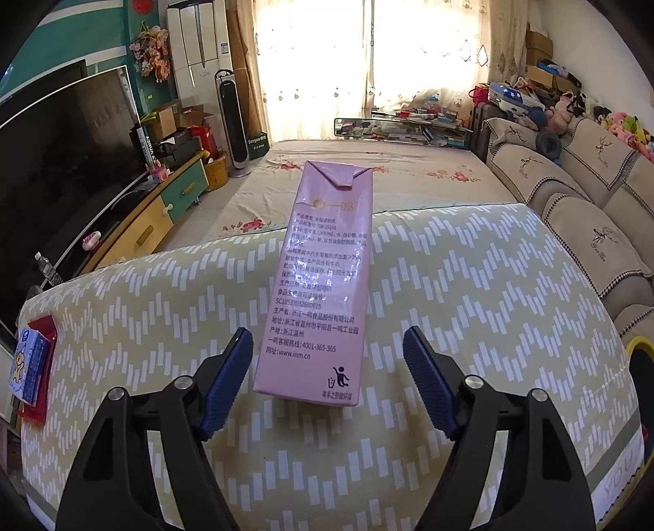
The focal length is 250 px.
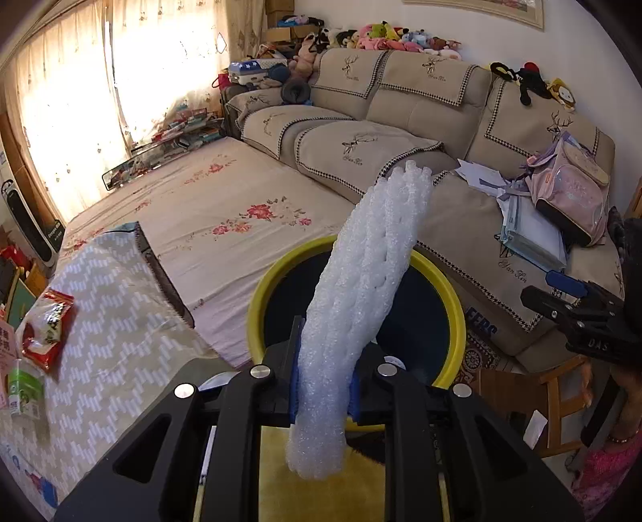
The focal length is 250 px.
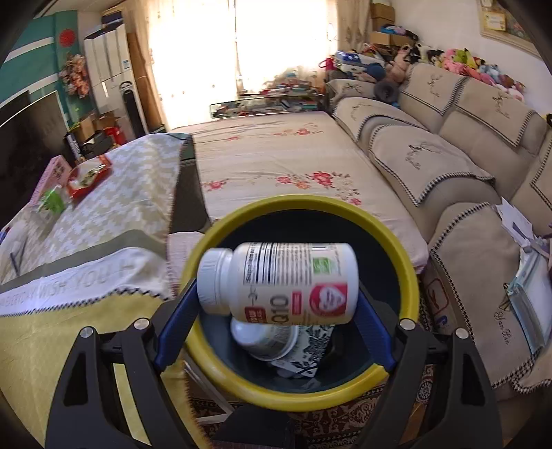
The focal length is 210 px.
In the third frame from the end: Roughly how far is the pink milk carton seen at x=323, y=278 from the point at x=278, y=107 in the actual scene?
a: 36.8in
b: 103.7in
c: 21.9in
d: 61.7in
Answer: b: 103.7in
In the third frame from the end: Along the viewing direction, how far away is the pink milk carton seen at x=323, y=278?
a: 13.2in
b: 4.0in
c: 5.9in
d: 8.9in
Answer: b: 4.0in
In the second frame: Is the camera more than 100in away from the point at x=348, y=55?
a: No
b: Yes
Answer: a: No
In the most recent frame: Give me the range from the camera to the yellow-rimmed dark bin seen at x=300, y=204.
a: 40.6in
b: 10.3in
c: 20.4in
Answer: b: 10.3in
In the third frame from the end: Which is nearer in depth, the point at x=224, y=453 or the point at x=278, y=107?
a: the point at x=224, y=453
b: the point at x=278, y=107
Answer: a: the point at x=224, y=453
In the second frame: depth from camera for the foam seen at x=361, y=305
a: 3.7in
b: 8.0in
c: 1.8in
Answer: a: 3.7in
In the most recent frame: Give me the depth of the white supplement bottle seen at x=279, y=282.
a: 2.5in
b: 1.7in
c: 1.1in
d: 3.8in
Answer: d: 3.8in
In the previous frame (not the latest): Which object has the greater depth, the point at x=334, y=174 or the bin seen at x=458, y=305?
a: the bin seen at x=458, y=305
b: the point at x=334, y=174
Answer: b: the point at x=334, y=174
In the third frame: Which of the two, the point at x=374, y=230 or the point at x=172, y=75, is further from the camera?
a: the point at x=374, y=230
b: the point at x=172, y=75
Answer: b: the point at x=172, y=75
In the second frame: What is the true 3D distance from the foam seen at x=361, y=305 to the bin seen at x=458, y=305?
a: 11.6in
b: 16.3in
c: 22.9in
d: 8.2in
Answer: d: 8.2in
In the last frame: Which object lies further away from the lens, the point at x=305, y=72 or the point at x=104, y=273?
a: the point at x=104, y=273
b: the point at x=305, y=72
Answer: b: the point at x=305, y=72
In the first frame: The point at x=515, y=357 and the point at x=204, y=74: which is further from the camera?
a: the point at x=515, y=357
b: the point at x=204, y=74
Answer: b: the point at x=204, y=74
